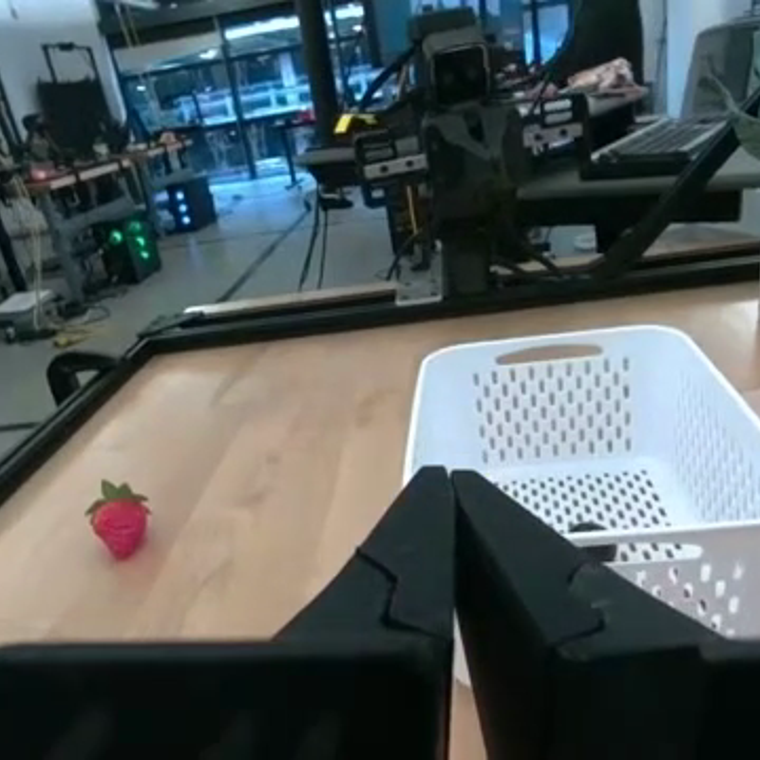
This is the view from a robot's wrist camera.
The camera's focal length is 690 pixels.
For a two-finger grasp, how wide is the red strawberry at pixel (119, 514)? Answer in centimetres. Just the number.
Answer: 3.6
How far into the scene is the red strawberry at pixel (119, 514), counting from the camera? Answer in centimetres. Just the number.
Answer: 40.3
